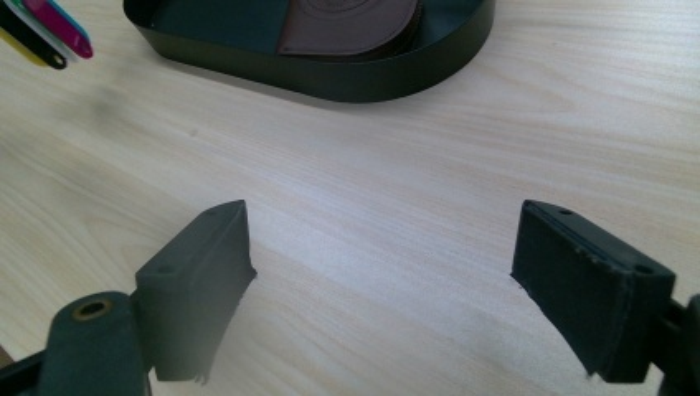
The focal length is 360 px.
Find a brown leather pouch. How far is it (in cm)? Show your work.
Position in the image: (340, 30)
Opposite edges: (283, 30), (416, 30)
Apparent span = 416 - 283 = 133 px
Physical span ≈ 8.1 cm
Depth = focal length × physical span / apparent span = 360 × 8.1 / 133 = 21.9 cm
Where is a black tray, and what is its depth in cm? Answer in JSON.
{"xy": [222, 23], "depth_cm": 28.9}
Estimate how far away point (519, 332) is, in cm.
13.8
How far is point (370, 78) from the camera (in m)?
0.195
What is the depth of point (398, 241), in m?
0.166
